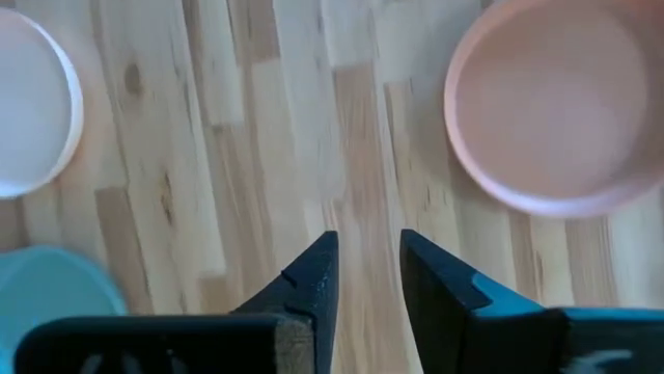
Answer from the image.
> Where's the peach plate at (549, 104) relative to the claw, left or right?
right
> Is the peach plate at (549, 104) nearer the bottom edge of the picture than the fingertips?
no
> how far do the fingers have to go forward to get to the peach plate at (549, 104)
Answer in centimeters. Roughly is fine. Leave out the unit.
19
